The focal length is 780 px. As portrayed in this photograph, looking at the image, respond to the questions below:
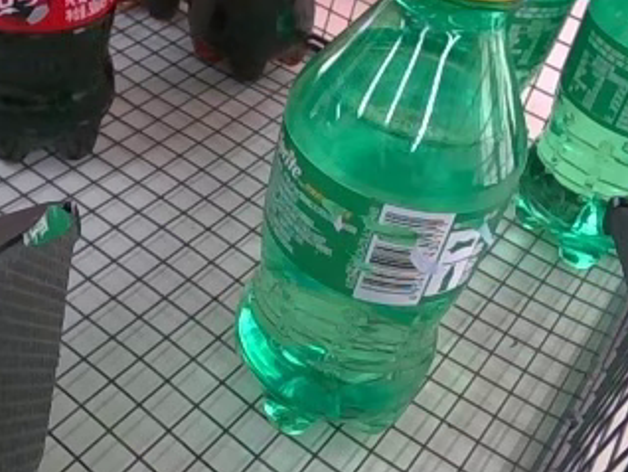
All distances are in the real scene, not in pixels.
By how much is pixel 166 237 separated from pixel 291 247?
0.115 metres

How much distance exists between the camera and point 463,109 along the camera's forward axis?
0.584 ft

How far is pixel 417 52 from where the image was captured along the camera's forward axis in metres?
0.175

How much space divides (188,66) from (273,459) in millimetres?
216

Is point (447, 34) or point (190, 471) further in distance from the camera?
point (190, 471)

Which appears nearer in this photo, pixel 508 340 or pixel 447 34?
pixel 447 34

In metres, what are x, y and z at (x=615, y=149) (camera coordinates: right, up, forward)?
(0.110, 0.032, 0.289)

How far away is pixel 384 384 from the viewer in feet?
0.785

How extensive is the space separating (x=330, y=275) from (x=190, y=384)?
8.6 cm

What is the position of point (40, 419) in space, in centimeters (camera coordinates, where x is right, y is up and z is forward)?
(-3.1, -2.1, 8.7)

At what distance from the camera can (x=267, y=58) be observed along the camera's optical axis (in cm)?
37.5

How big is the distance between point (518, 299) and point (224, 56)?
179 millimetres

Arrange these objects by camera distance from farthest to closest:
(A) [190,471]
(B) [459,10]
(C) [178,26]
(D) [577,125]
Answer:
1. (C) [178,26]
2. (D) [577,125]
3. (A) [190,471]
4. (B) [459,10]

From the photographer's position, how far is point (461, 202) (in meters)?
0.185

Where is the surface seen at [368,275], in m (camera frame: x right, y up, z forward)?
(0.014, -0.010, 0.198)

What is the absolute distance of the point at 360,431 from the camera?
0.265 metres

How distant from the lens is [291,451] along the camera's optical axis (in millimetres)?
254

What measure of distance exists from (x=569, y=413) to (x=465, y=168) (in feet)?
0.454

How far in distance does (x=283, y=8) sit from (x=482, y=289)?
15.4cm

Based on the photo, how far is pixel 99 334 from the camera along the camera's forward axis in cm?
26.9

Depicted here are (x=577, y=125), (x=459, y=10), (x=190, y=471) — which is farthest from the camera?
(x=577, y=125)

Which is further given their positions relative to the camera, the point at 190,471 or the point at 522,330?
the point at 522,330

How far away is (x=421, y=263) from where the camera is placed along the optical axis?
0.640 ft
